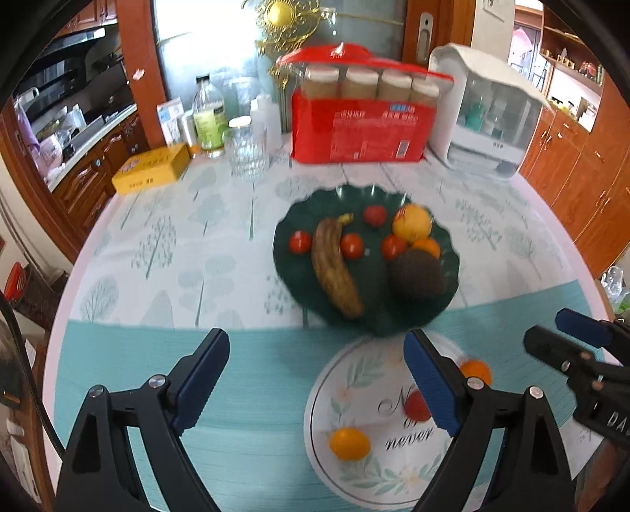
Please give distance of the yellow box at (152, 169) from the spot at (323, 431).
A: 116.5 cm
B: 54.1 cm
B
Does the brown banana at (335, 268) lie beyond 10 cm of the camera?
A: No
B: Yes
B
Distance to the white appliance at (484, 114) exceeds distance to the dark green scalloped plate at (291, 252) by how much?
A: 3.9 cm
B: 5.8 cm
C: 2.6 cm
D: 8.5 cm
B
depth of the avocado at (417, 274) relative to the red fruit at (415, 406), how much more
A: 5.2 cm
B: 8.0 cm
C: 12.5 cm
A
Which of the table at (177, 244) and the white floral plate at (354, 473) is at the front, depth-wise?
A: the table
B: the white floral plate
B
